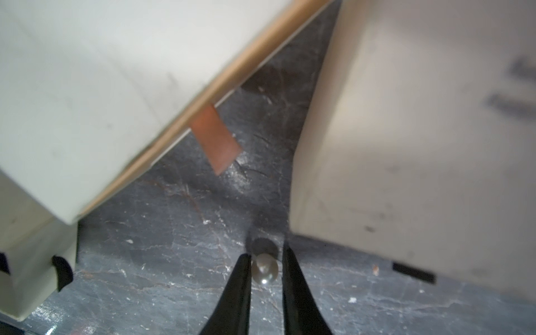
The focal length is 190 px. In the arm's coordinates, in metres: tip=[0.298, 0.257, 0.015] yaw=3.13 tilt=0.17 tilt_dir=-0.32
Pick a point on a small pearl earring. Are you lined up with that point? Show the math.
Small pearl earring: at (264, 270)
Where the gripper would land: (264, 269)
Gap right in the picture ~ 0.000 m
Gap up in the picture ~ 0.001 m
Picture right, in the arm's axes = (cos(yaw), sin(yaw)) = (cos(3.13), sin(3.13)) = (-1.000, 0.012)
Picture up, in the arm's axes = (-sin(yaw), cos(yaw)) = (-0.012, -1.000)
Move = gap right * picture right + gap up * picture up = 0.000 * (-1.000, 0.012) + 0.001 * (-0.012, -1.000) = (0.000, -0.001) m
Target = tip + move = (0.298, 0.257) + (0.000, -0.001) = (0.298, 0.256) m
Distance to move = sqrt(0.000**2 + (-0.001)**2) = 0.001 m
Lined up (within 0.02 m)? 0.001 < 0.02, so yes
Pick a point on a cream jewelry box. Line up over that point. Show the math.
Cream jewelry box: at (86, 86)
Where the gripper would land: (264, 269)
Gap right in the picture ~ -0.032 m
Gap up in the picture ~ 0.082 m
Picture right, in the arm's axes = (cos(yaw), sin(yaw)) = (cos(3.13), sin(3.13)) = (-1.000, 0.012)
Picture up, in the arm's axes = (-sin(yaw), cos(yaw)) = (-0.012, -1.000)
Move = gap right * picture right + gap up * picture up = -0.032 * (-1.000, 0.012) + 0.082 * (-0.012, -1.000) = (0.031, -0.082) m
Target = tip + move = (0.298, 0.257) + (0.031, -0.082) = (0.329, 0.175) m
Distance to move = sqrt(0.031**2 + (-0.082)**2) = 0.088 m
Lined up before moving (within 0.02 m)? 0.088 >= 0.02, so no
